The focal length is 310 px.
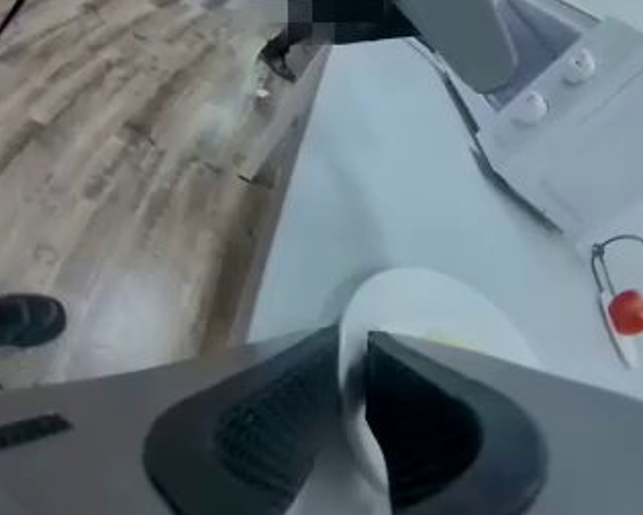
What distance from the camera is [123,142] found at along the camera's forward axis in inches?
35.94

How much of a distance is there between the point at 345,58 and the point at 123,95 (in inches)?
43.31

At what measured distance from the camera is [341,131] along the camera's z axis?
21.7 centimetres

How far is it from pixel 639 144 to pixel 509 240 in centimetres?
24.5

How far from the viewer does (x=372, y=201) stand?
0.200 meters

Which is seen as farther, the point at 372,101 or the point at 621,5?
the point at 621,5

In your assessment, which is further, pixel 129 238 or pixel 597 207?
pixel 129 238

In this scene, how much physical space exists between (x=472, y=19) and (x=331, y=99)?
0.542 feet

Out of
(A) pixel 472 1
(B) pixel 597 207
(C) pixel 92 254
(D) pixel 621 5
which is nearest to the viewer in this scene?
(A) pixel 472 1

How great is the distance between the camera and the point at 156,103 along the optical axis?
1.049m

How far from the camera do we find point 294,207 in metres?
0.159

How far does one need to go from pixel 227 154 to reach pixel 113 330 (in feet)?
2.434

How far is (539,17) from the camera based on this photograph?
13.97 inches

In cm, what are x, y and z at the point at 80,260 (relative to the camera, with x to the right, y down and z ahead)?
(-63.1, 3.6, 72.7)

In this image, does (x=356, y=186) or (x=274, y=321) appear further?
(x=356, y=186)

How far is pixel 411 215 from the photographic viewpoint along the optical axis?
8.65 inches

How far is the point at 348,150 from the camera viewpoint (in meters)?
0.210

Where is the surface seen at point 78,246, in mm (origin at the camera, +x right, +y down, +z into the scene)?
(-649, -1, 735)

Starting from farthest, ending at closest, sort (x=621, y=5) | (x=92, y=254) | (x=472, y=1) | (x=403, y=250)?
1. (x=621, y=5)
2. (x=92, y=254)
3. (x=403, y=250)
4. (x=472, y=1)

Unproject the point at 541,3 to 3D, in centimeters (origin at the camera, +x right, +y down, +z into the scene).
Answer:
(36.7, -40.9, 32.1)

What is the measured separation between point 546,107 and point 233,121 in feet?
4.086

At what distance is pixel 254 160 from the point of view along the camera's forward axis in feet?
3.604

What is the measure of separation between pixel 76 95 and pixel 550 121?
1344 millimetres
